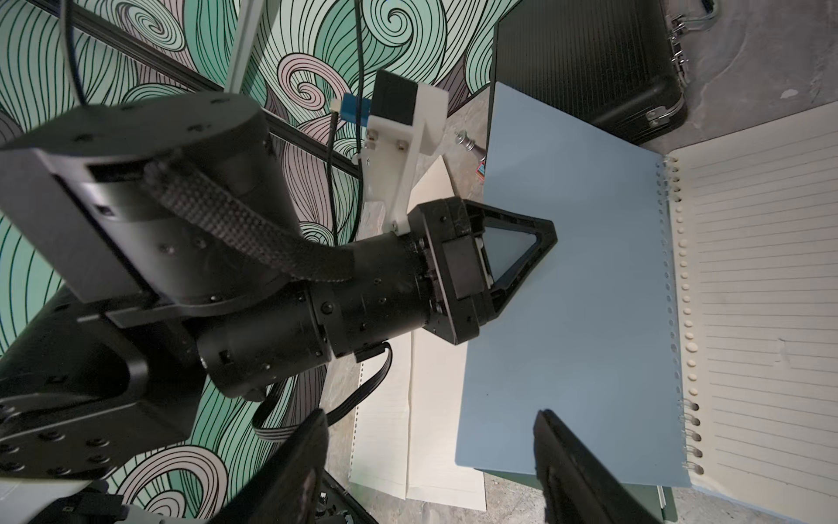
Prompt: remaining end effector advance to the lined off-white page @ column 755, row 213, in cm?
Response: 16 centimetres

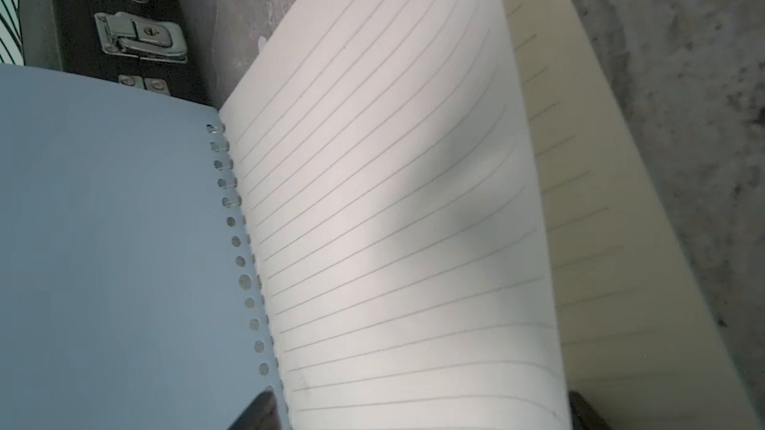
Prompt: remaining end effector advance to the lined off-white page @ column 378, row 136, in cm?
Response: 7 centimetres

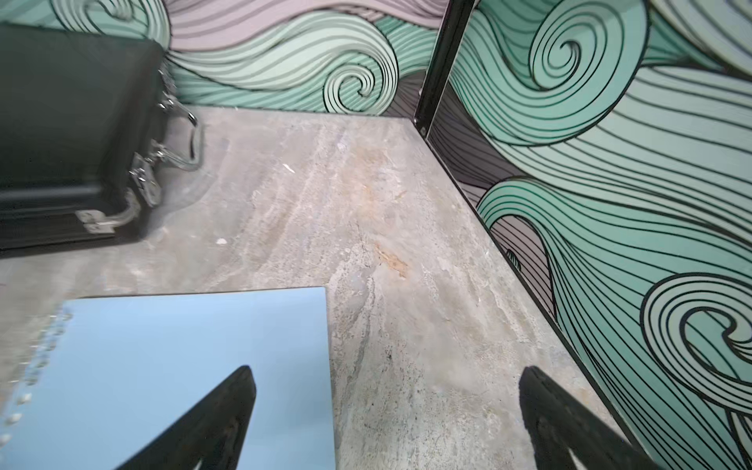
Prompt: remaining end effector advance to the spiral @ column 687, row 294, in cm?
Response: 13 centimetres

